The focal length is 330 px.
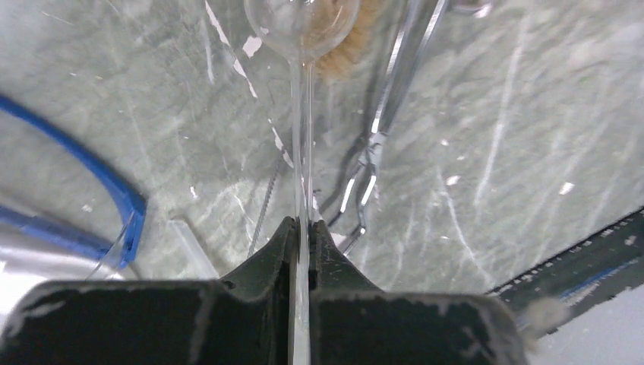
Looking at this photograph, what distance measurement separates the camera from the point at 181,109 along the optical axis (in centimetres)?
14.1

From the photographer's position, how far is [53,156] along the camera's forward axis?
135 millimetres

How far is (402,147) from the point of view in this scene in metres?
0.183

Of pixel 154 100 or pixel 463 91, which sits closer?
pixel 154 100

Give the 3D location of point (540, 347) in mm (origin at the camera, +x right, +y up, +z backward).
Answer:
(241, -179, -357)

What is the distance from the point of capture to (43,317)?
3.2 cm

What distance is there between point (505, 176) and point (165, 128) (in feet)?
0.677

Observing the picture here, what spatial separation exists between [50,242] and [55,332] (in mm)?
149

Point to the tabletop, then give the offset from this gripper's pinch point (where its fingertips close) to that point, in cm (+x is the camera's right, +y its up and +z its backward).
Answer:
[516, 151], offset (13.2, 3.9, -6.0)

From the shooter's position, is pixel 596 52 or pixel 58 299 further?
pixel 596 52

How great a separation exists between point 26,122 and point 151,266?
0.284 feet

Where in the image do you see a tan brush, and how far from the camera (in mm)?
[345,57], 150 mm

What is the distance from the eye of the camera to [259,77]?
14.4cm

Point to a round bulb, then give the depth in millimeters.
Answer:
(301, 23), 135 millimeters

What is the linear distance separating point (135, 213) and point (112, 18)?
80 millimetres

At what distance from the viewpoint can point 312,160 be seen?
170mm

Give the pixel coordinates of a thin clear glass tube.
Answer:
(301, 137)

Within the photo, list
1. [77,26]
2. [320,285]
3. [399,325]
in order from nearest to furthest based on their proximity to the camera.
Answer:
[399,325], [320,285], [77,26]

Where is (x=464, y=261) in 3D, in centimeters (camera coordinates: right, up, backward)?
(11.0, -5.9, -25.0)

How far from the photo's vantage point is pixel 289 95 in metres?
0.151

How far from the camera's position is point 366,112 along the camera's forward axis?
166 millimetres
